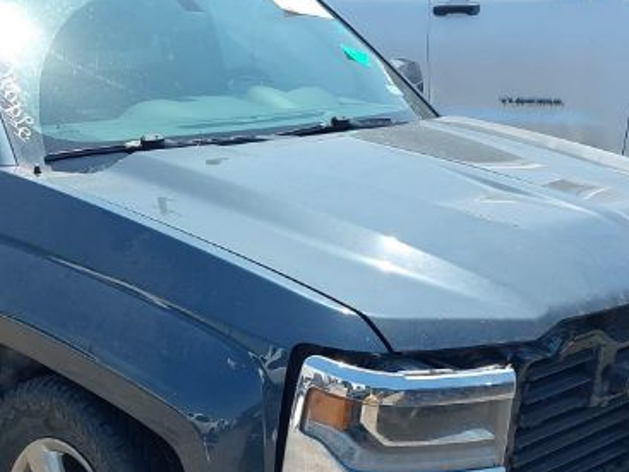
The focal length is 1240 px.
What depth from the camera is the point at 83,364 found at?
9.14 ft

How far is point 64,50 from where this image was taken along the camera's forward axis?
140 inches

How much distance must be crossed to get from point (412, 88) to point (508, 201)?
4.66 ft

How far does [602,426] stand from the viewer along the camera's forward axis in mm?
2925

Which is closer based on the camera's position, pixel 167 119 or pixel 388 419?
pixel 388 419

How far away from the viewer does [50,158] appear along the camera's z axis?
3249 millimetres

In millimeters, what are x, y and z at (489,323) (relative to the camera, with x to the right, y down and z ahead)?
(352, 179, 2557)

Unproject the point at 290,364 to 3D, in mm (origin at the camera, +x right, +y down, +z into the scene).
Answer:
(-48, 257, 2483)

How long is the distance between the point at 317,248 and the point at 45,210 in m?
0.73

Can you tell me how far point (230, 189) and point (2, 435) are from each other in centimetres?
85

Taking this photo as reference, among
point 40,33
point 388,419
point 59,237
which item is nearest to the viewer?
point 388,419

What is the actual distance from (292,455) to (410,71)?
8.80ft

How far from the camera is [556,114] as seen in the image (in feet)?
22.2

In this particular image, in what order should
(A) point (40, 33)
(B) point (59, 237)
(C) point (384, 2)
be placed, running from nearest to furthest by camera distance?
(B) point (59, 237), (A) point (40, 33), (C) point (384, 2)

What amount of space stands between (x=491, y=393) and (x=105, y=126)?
1.45 m

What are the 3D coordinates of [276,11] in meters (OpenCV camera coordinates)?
(-0.13, -0.76, 4.31)

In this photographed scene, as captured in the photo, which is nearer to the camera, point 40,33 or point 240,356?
point 240,356

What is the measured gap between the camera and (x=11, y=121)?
10.8ft

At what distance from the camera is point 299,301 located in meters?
2.52

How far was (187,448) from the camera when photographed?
2.57 m

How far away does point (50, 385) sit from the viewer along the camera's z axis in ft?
9.75

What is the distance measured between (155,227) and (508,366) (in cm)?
85

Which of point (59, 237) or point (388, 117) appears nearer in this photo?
point (59, 237)
